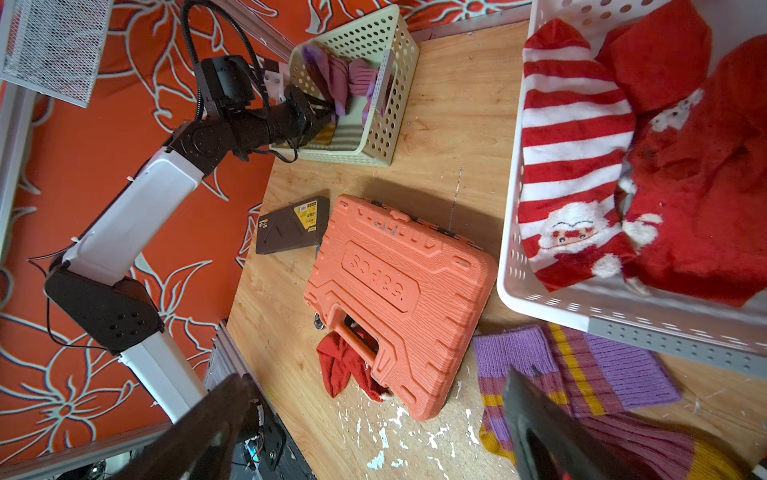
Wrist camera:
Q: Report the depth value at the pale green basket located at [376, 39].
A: 462 mm
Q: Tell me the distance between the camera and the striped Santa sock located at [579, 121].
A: 223 mm
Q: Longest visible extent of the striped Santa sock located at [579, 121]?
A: 214 mm
